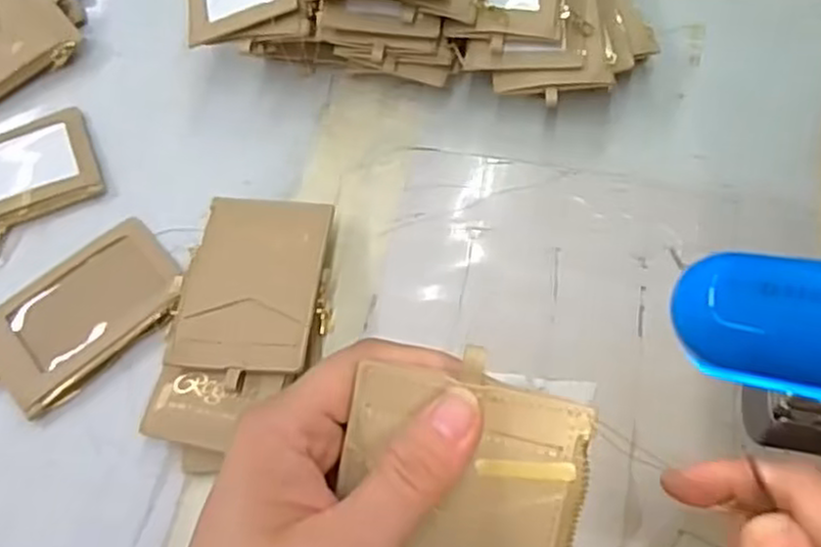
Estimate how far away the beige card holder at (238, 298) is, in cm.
40.9
